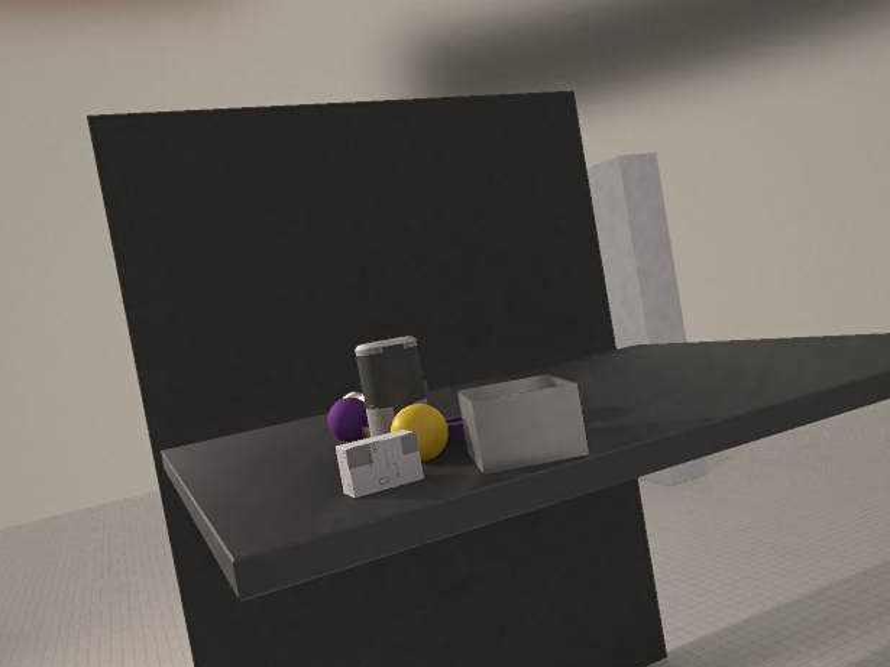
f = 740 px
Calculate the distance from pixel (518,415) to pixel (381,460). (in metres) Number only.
0.124
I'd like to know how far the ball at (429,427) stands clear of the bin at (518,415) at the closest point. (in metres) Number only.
0.016
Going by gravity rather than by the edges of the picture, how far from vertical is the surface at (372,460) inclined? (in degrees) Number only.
0
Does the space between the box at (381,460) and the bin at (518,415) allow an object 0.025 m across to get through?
Yep.
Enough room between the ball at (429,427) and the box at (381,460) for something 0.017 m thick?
Yep.
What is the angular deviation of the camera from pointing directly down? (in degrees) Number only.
88
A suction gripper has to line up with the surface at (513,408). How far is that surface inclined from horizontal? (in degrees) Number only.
90
